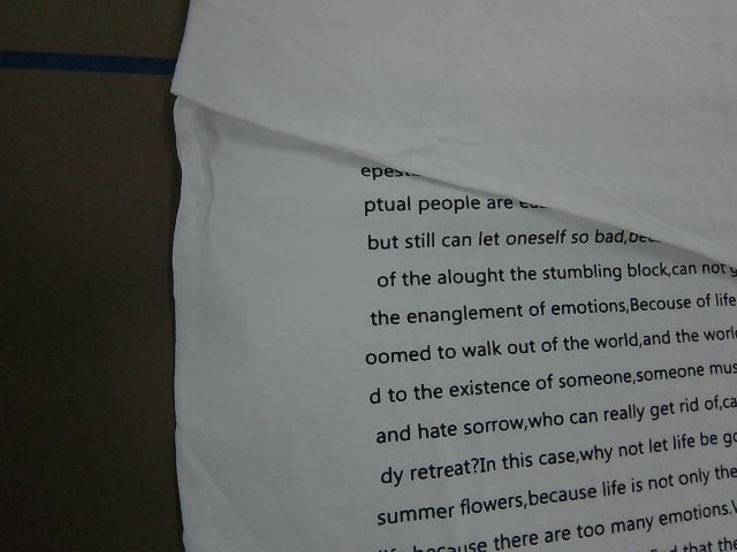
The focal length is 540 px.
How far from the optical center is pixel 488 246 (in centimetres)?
33.3

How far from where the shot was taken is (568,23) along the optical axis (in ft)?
1.184

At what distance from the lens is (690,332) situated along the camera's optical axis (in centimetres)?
35.1

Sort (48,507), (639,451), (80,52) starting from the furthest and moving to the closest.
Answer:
(639,451) > (80,52) > (48,507)

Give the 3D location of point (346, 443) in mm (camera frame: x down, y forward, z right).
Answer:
(93, 303, -13)

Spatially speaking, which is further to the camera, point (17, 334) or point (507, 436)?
point (507, 436)

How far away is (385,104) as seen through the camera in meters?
0.331

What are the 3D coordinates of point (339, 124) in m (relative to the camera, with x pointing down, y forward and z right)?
(-0.093, 0.324, -0.018)

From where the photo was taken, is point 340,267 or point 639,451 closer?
point 340,267

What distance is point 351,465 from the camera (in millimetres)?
302

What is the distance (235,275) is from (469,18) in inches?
8.77

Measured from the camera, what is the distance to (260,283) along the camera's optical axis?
30.3 centimetres

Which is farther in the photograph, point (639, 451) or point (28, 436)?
point (639, 451)

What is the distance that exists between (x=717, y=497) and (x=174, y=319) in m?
0.354

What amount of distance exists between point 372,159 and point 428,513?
0.692 ft

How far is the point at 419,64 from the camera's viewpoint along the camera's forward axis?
0.338 meters

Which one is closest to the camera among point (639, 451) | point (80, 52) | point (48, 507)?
point (48, 507)

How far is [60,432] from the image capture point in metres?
0.277

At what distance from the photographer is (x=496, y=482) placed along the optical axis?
31.6 centimetres

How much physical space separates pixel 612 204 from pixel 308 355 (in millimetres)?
219

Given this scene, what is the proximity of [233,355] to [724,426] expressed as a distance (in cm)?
31.7

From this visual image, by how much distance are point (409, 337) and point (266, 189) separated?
12.1 centimetres

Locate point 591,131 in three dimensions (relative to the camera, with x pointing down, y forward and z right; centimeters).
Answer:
(-9.8, 35.5, 14.7)
